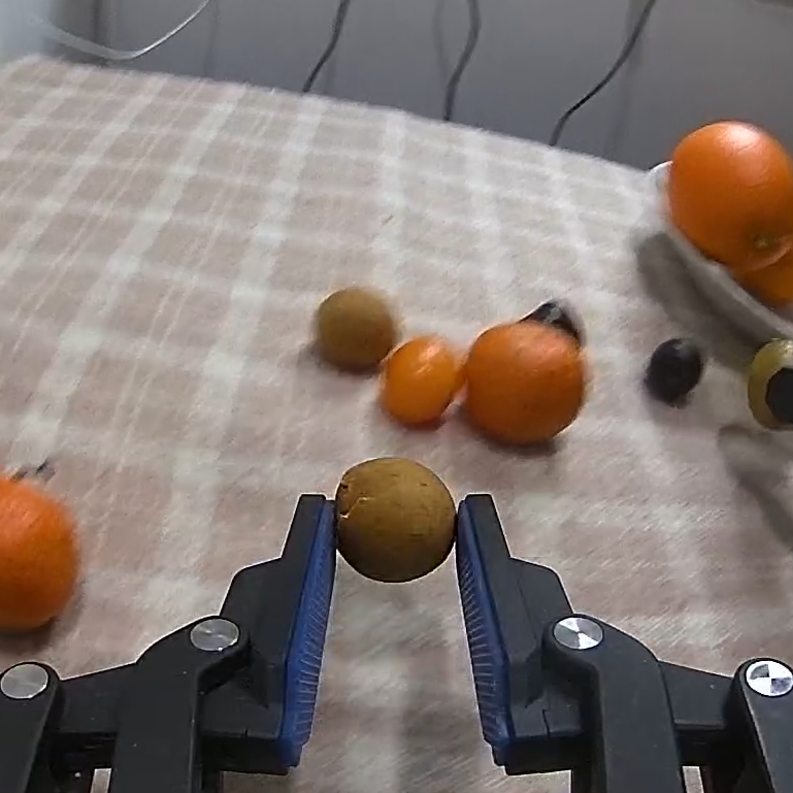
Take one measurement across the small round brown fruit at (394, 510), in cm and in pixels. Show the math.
True size ~ 2.4 cm
Edge pixels: (394, 458), (394, 582)
Apparent size = 582 - 458 = 124 px
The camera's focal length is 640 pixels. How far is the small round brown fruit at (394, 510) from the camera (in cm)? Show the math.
Depth = focal length * true size / apparent size = 640 * 2.4 / 124 = 12.4 cm
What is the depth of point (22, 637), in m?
0.118
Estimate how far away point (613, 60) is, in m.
0.515
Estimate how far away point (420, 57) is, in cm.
51.9
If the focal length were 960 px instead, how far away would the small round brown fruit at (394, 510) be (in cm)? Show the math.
Depth = focal length * true size / apparent size = 960 * 2.4 / 124 = 18.6 cm
